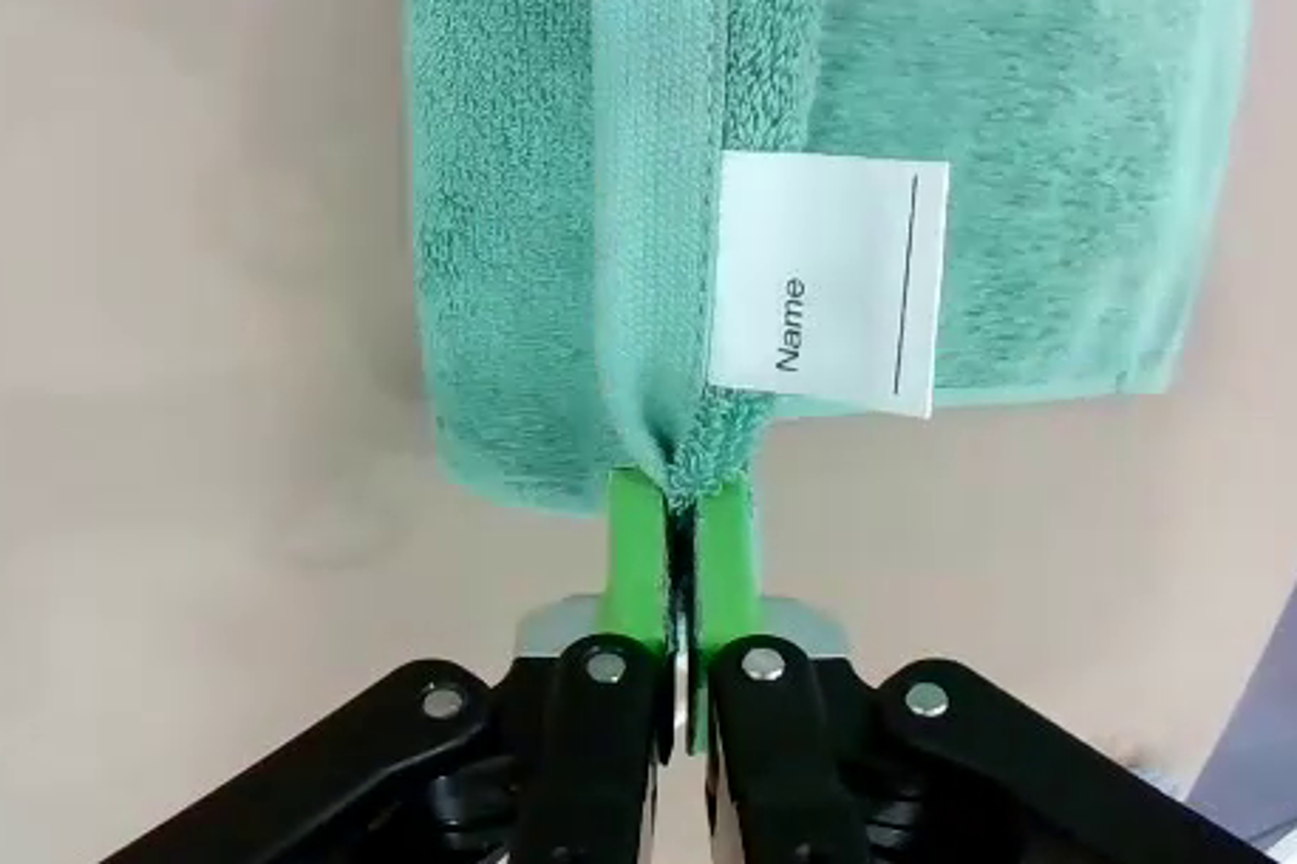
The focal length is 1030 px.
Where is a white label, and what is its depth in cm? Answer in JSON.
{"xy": [828, 290], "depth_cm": 13.5}
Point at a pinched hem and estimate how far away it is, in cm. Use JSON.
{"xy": [647, 4], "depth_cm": 13.8}
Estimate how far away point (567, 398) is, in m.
0.18
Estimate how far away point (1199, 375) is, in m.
0.28
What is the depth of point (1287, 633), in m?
1.78
